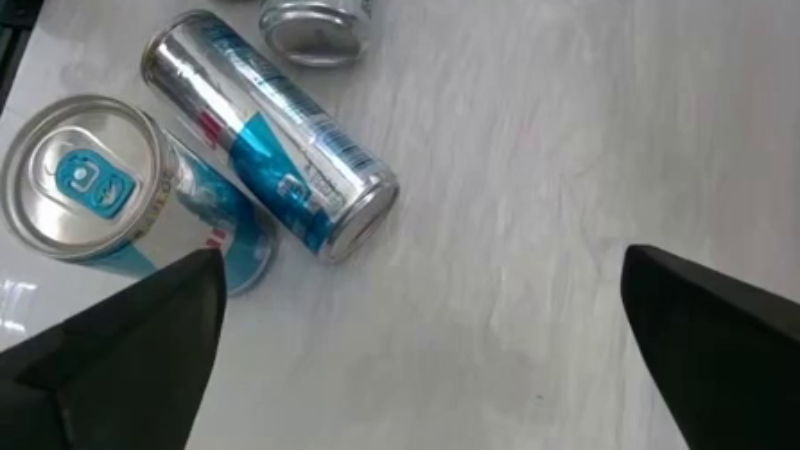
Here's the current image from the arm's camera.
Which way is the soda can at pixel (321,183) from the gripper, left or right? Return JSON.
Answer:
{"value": "left"}
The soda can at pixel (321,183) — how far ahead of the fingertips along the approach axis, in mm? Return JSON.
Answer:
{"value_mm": 141}
